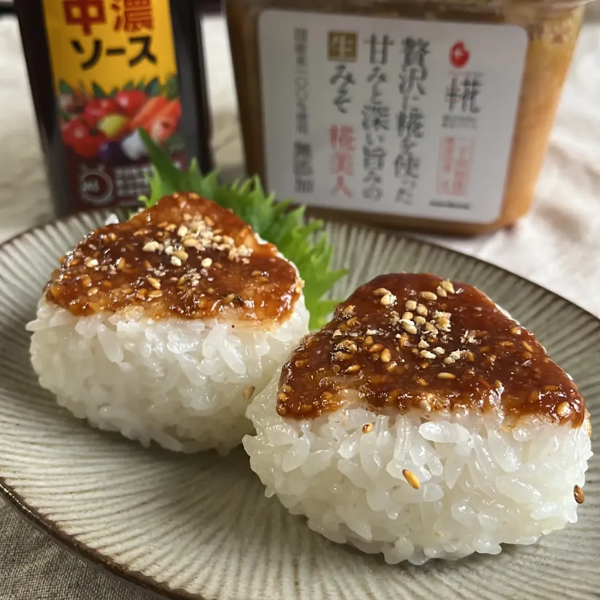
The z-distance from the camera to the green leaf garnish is two hundred ninety-three millimetres.
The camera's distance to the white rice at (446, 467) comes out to two hundred fourteen millimetres.
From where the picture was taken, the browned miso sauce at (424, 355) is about two hundred twenty-three millimetres away.
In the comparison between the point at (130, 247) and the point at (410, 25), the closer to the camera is the point at (130, 247).
